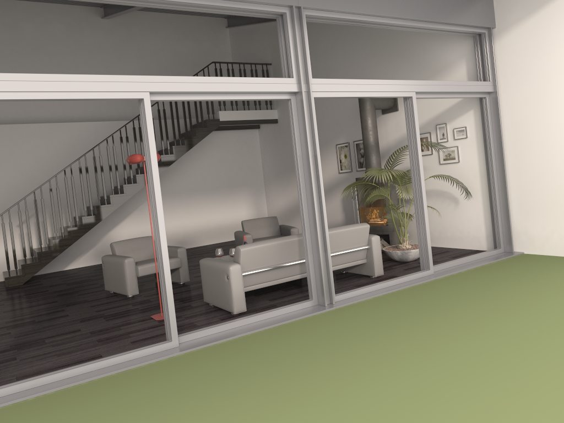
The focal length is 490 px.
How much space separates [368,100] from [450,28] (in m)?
2.04

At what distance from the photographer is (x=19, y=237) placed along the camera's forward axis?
31.3ft

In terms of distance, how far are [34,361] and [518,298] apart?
14.6 ft

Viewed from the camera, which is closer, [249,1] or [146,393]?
[146,393]

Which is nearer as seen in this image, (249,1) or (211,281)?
(249,1)

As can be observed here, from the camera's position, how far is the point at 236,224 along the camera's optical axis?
39.3 ft

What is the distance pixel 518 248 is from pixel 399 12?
11.6 feet

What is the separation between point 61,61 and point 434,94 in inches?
338

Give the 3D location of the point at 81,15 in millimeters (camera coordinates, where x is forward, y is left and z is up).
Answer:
(11221, 4616, 4067)

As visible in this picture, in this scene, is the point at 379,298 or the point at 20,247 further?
the point at 20,247

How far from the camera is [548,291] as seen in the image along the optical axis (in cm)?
471

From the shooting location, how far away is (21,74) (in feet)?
12.0

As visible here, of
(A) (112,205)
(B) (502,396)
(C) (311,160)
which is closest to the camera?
(B) (502,396)

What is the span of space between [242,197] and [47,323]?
685 centimetres

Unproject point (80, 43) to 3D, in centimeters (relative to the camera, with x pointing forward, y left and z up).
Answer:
(1120, 462, 341)

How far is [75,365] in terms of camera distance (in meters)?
3.84

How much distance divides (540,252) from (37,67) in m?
10.4

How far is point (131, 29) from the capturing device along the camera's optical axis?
11.8m

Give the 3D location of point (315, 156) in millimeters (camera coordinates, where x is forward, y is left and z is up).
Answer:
(5014, -342, 369)

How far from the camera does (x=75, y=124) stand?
33.3ft

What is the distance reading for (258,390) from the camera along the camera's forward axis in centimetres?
320

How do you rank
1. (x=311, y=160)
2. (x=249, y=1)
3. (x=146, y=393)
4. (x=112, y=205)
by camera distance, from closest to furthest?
(x=146, y=393) < (x=249, y=1) < (x=311, y=160) < (x=112, y=205)

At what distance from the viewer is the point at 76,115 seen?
1110 cm
